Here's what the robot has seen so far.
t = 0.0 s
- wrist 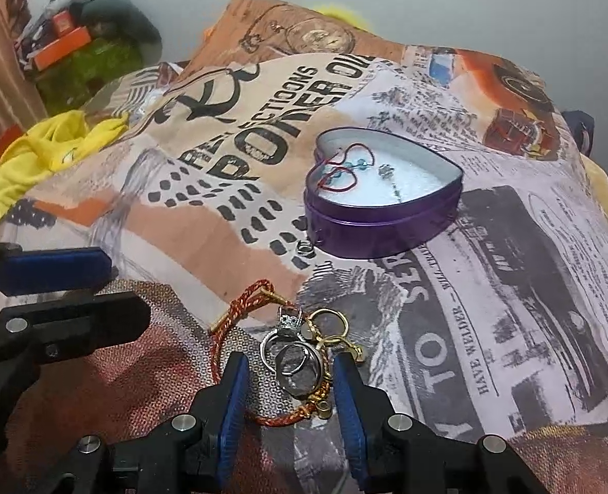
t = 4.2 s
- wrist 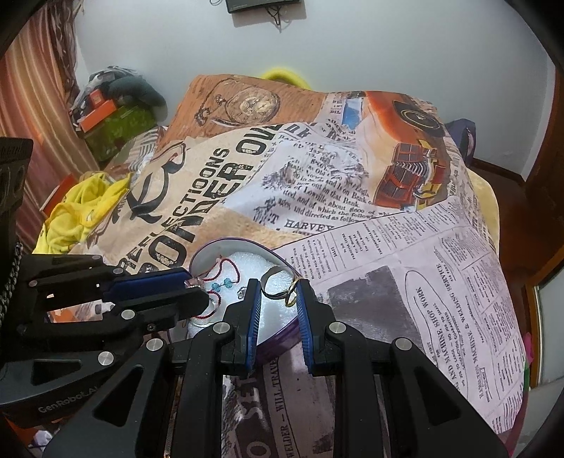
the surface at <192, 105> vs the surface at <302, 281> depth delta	15.0in
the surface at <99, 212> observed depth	15.7in
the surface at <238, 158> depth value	10.6in
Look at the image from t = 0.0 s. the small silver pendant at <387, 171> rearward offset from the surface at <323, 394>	3.0in
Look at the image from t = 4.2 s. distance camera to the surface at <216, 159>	10.9in
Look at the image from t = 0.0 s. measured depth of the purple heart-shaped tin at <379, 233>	6.4in
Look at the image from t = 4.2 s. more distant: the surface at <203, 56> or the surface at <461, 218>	The surface at <203, 56>
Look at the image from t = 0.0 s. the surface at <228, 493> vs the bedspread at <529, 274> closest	The surface at <228, 493>
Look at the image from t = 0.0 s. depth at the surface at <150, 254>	5.7in
